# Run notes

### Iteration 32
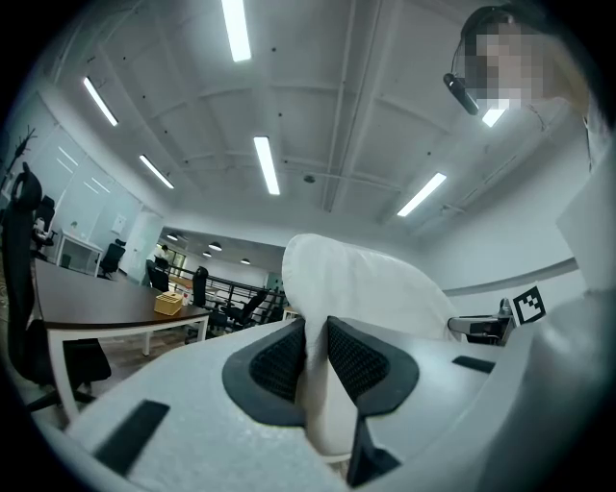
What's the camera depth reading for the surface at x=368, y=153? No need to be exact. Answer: Around 2.2 m.
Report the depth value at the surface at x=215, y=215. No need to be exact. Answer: Around 3.7 m.
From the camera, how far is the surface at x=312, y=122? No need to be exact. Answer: Around 2.0 m.
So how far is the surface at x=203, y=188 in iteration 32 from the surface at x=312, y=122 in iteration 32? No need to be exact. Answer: Around 3.9 m.

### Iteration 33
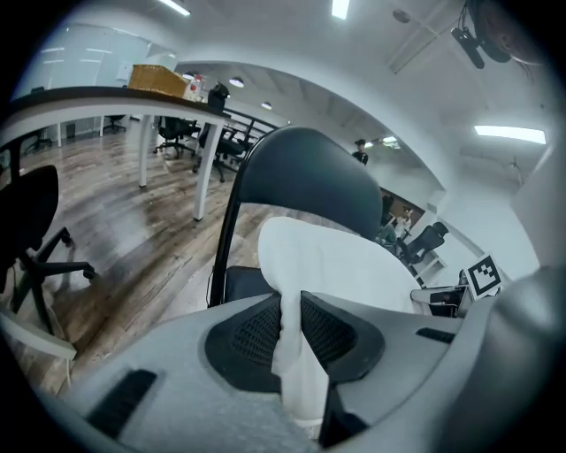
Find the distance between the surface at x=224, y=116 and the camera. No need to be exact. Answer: Around 0.5 m.
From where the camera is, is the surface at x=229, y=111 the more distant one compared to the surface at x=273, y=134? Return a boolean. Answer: True
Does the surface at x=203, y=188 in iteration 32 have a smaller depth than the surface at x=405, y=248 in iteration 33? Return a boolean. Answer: False
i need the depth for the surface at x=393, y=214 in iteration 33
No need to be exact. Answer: Around 3.5 m.
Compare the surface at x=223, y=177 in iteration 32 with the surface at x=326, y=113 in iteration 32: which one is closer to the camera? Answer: The surface at x=326, y=113 in iteration 32.
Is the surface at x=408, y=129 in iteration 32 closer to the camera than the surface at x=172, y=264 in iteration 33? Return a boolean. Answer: False
